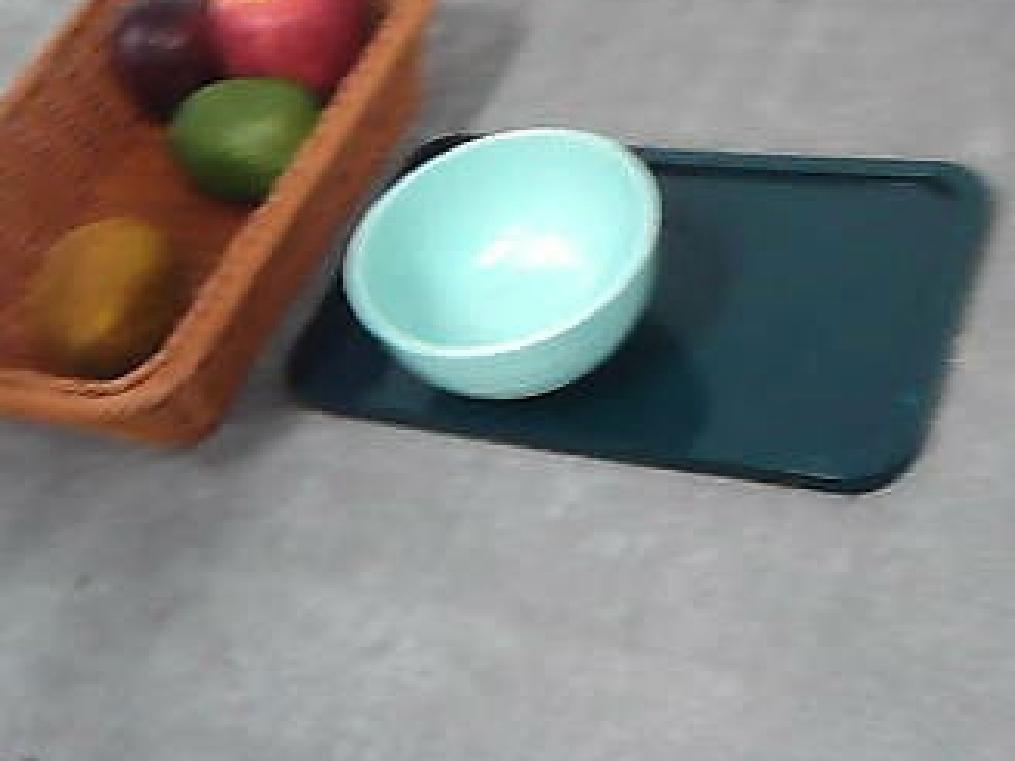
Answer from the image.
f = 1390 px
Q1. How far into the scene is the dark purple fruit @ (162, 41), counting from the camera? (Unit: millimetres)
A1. 660mm

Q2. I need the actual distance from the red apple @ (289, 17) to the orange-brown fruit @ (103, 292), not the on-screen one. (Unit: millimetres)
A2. 159mm

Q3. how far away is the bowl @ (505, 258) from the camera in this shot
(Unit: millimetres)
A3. 582mm

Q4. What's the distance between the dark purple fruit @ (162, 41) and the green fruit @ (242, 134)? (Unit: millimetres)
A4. 85mm

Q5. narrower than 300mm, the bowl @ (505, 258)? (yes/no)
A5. yes

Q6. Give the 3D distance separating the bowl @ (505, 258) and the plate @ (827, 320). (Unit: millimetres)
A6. 137mm

